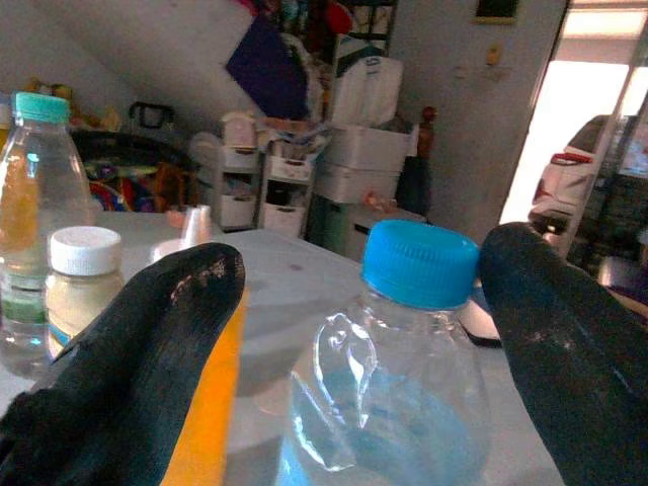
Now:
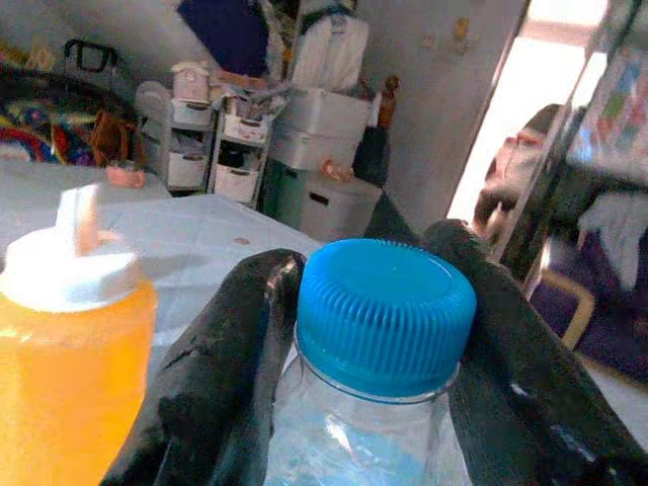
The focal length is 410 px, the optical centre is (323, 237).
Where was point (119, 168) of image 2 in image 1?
[178, 212]
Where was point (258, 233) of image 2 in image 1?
[311, 260]
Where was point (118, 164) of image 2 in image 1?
[178, 208]
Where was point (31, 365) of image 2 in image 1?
hidden
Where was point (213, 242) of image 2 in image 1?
[270, 269]
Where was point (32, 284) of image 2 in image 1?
hidden
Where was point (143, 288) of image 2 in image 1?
hidden
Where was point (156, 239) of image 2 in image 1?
hidden
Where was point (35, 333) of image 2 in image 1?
hidden
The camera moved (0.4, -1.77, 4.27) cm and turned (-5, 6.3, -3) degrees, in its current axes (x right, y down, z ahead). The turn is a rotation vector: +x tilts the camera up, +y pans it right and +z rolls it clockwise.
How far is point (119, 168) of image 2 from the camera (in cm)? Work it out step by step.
Match in image 1: (178, 212)
Lens distortion: small
Corrected for the turn = (178, 212) rotated by (5, -6.3, 3) degrees = (126, 164)
Parallax in x = 126 − 119 = 7 px, too small to triangulate
Depth by eye ≈ 132.7 cm
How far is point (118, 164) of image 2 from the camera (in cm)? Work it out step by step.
Match in image 1: (178, 208)
Lens distortion: small
Corrected for the turn = (178, 208) rotated by (5, -6.3, 3) degrees = (126, 160)
Parallax in x = 126 − 118 = 8 px, too small to triangulate
Depth by eye ≈ 134.2 cm
